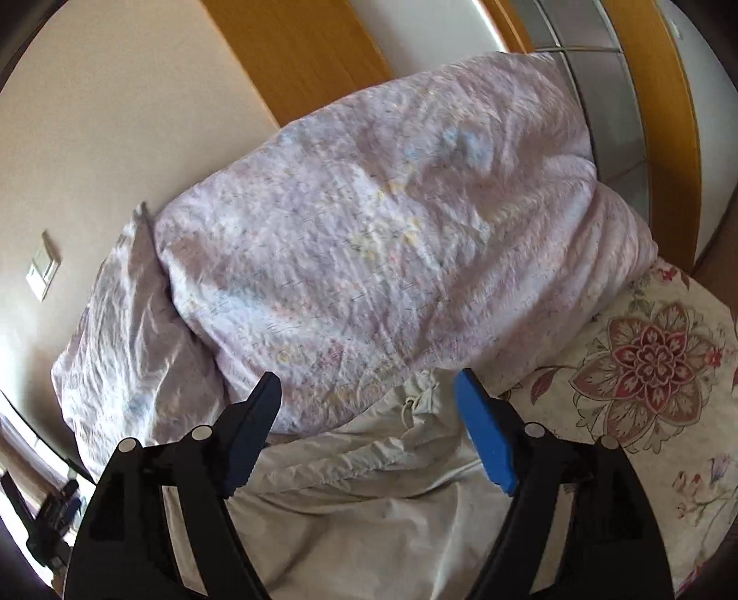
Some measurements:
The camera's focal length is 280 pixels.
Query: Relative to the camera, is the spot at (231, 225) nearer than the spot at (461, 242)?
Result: No.
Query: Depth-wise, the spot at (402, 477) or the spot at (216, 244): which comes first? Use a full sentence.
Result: Between the spot at (402, 477) and the spot at (216, 244), the one closer to the camera is the spot at (402, 477).
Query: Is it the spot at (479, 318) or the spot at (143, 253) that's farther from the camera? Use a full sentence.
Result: Seen from the camera, of the spot at (479, 318) and the spot at (143, 253) the further one is the spot at (143, 253).
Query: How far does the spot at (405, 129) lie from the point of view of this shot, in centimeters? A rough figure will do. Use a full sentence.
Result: The spot at (405, 129) is at a depth of 23 centimetres.
